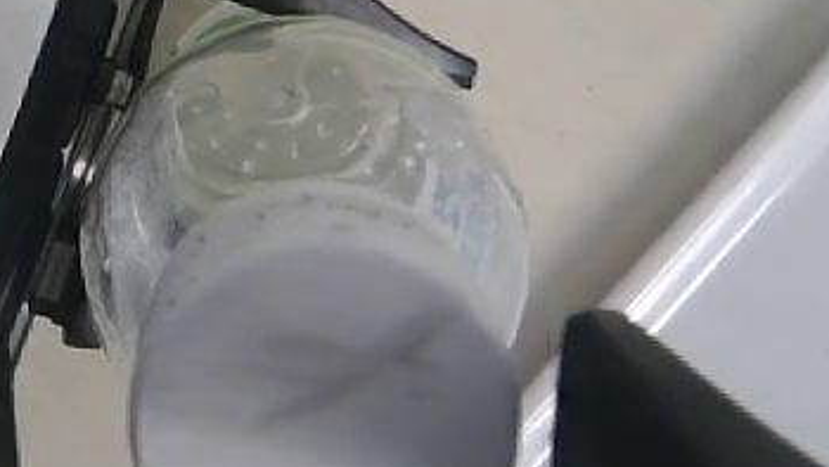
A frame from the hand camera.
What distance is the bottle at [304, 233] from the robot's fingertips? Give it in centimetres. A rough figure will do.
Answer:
2 cm
